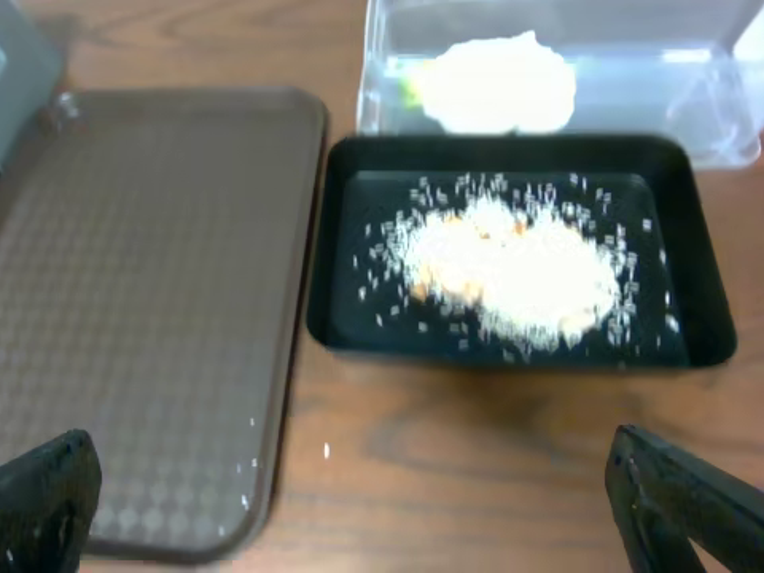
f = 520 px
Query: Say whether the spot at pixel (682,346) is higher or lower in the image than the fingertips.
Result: higher
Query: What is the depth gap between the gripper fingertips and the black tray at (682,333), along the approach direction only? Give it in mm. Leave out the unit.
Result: 240
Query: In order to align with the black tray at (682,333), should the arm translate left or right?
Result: right
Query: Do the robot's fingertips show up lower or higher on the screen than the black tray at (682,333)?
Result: lower
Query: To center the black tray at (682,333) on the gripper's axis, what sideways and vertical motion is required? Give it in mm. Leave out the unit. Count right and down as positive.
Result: [235, 108]
